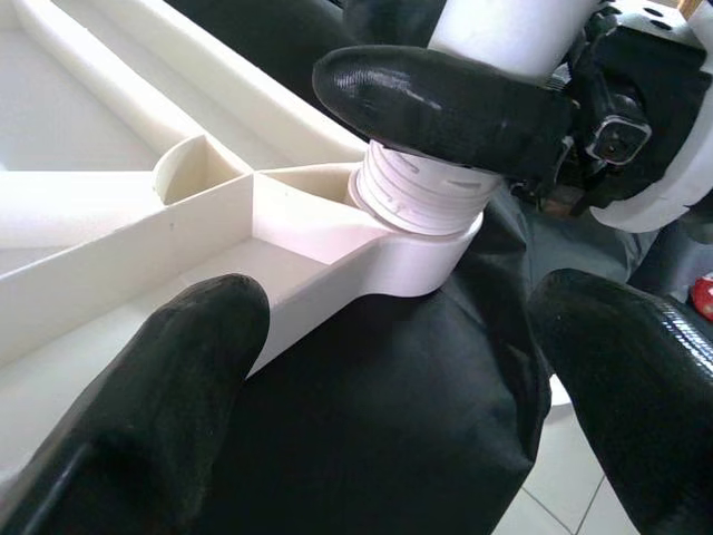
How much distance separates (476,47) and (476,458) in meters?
0.15

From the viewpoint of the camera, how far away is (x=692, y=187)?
118mm

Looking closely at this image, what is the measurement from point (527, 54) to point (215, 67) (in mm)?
194

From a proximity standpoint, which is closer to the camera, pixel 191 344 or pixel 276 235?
pixel 191 344

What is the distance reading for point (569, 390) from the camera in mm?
83

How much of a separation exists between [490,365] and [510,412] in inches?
0.85

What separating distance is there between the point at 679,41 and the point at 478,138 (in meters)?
0.05

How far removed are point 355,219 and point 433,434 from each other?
9.0 cm

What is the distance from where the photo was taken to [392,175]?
0.18 metres

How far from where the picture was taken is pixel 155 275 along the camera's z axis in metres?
0.17

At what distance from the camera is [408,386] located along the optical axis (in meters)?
0.19

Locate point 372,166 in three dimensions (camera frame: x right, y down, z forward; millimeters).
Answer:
(5, -40, 185)

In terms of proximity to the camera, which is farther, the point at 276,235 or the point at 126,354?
the point at 276,235

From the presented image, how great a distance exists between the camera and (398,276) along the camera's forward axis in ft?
0.67

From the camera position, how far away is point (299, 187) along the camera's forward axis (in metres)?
0.20

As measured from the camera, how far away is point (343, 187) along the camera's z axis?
0.21 meters

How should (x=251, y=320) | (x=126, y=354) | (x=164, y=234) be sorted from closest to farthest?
(x=126, y=354)
(x=251, y=320)
(x=164, y=234)

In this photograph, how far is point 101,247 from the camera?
0.476 ft

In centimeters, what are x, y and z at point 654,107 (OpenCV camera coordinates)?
(7.2, -3.9, 11.2)

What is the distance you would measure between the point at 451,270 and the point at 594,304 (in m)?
0.14

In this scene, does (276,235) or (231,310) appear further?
(276,235)

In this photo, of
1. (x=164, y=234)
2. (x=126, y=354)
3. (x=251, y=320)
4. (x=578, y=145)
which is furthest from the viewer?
(x=164, y=234)

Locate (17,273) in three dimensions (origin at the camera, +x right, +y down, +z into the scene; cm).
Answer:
(-9.7, 0.2, 12.8)
